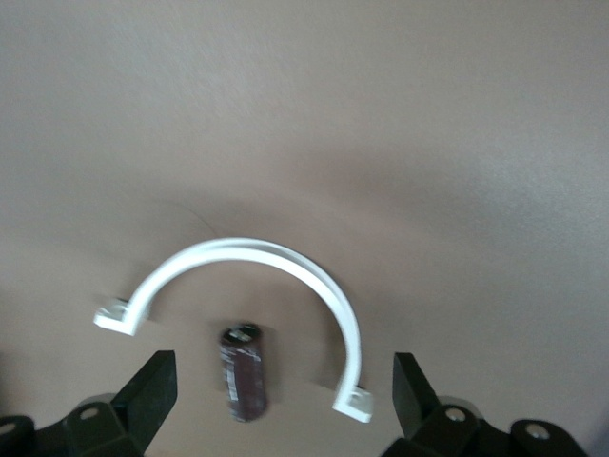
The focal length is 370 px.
Question: Depth to point (30, 347), please. Round it.
Answer: Somewhere near 28 cm.

Question: distance camera point (494, 275)
Round it.
Answer: Estimated at 25 cm.

Question: camera to point (230, 428) distance pls
Round it.
Answer: I'd say 29 cm.

Question: Is point (29, 86) farther from the camera than point (40, 304), or is it the other way around?
Answer: My answer is point (40, 304).

Question: Roughly how far is point (29, 86) from point (566, 22) in the actual scene? Round it.
Answer: It's about 32 cm.

Question: Camera-to-point (210, 180) range? Round it.
Answer: Roughly 24 cm from the viewpoint.

